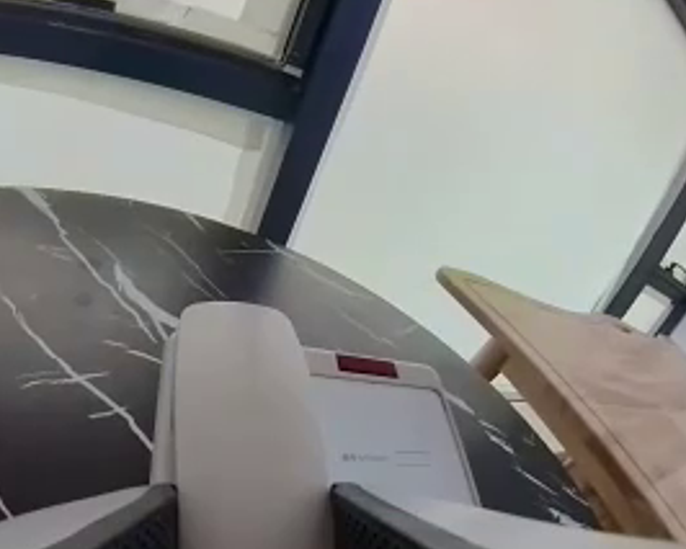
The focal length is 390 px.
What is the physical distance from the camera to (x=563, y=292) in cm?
153.1

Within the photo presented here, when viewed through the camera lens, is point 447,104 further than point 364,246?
No

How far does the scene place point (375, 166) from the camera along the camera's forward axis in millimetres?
939

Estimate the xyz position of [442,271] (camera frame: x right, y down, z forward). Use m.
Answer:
(0.156, -0.005, 0.620)

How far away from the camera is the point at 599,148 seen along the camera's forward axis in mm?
1194

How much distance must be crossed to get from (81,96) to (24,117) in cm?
12.1

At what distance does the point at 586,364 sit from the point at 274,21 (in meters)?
0.800

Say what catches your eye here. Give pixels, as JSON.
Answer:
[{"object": "handset", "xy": [235, 395]}]

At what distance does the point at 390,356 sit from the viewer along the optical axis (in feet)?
1.219

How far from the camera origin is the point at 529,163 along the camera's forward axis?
1113 mm

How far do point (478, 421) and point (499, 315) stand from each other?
244mm

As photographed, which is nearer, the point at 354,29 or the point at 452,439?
the point at 452,439

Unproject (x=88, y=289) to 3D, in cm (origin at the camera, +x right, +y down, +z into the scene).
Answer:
(-19.9, 1.1, 26.4)

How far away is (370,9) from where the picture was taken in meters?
0.646

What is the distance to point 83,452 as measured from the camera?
0.521 ft

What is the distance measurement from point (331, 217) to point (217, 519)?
35.65 inches

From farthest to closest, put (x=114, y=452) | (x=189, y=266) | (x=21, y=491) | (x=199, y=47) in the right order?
1. (x=199, y=47)
2. (x=189, y=266)
3. (x=114, y=452)
4. (x=21, y=491)

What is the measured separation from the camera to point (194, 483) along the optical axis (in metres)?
0.089
